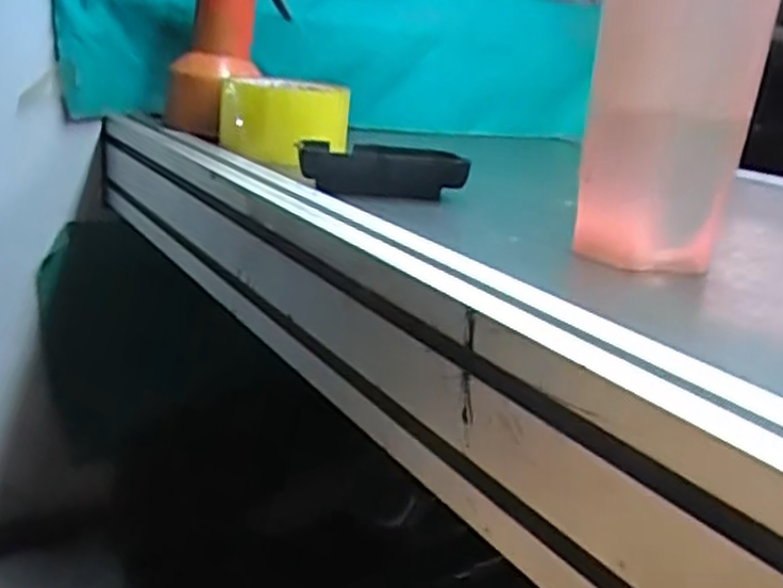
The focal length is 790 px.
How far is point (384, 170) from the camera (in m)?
0.488
